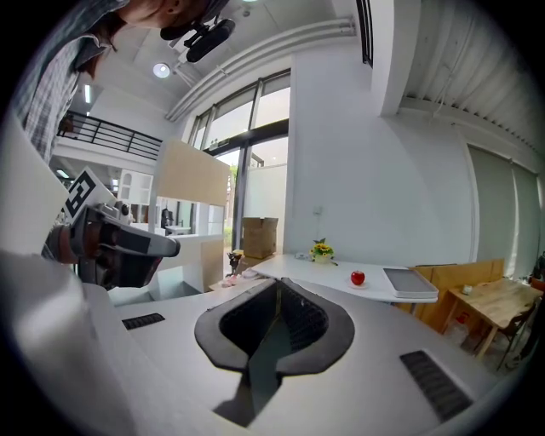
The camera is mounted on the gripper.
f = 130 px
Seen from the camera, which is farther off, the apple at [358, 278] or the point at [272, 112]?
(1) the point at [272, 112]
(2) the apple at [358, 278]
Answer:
(1) the point at [272, 112]
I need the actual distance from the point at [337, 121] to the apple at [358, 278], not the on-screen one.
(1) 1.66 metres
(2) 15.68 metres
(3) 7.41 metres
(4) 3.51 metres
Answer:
(1) 1.66 metres
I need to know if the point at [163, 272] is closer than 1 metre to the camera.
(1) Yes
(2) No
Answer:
(2) No
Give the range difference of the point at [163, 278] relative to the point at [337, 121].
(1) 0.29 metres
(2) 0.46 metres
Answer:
(1) 0.29 metres
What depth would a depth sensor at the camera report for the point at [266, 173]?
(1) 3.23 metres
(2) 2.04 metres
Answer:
(2) 2.04 metres
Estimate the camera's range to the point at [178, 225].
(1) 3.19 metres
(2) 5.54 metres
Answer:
(1) 3.19 metres
